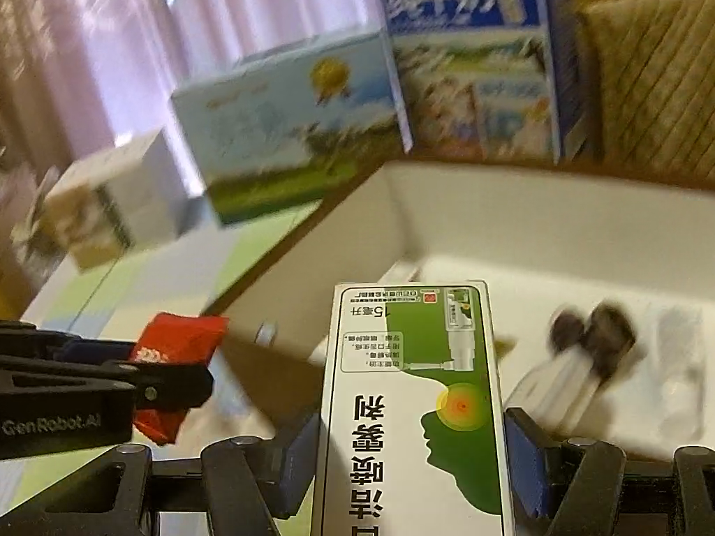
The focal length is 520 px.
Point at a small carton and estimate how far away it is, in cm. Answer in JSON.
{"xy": [411, 463], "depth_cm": 12.7}
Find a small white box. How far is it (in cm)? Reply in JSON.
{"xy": [116, 202], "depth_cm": 62.8}
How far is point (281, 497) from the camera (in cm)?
9.7
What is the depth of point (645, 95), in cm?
63.3
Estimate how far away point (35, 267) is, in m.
1.082
